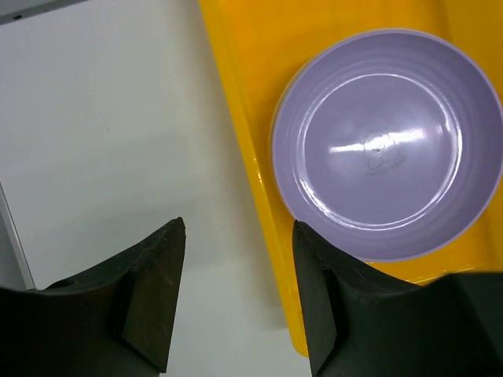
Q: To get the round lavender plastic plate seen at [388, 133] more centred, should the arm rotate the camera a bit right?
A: yes
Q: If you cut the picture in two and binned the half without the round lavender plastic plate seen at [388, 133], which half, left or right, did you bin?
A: left
